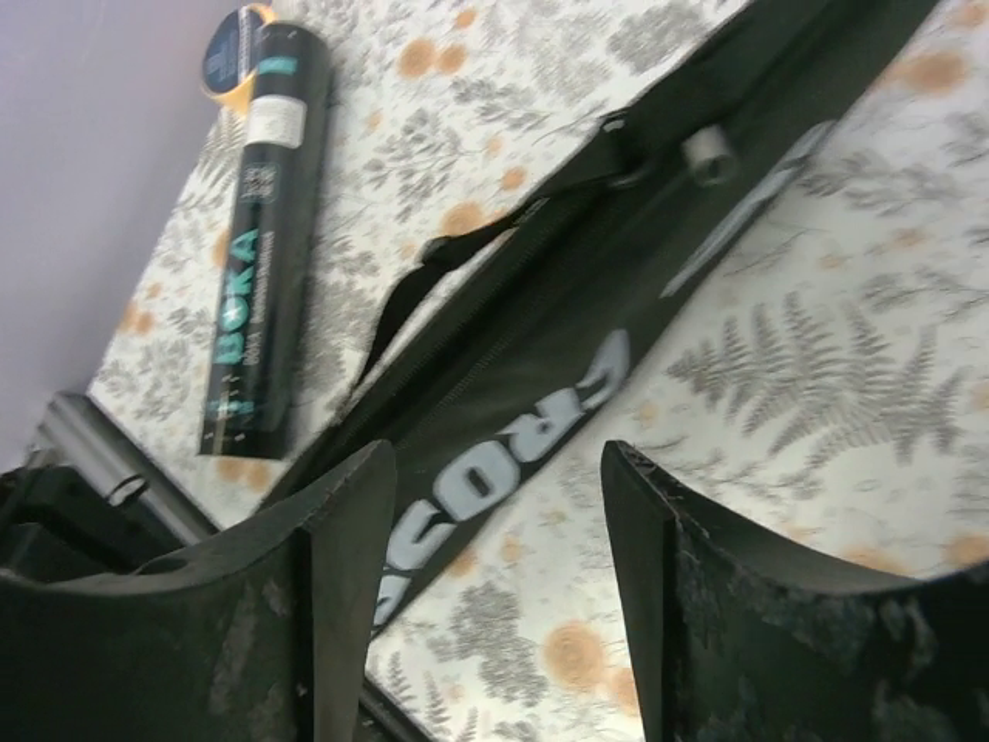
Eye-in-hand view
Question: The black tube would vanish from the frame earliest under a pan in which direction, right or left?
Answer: right

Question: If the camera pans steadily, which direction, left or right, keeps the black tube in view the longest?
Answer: left

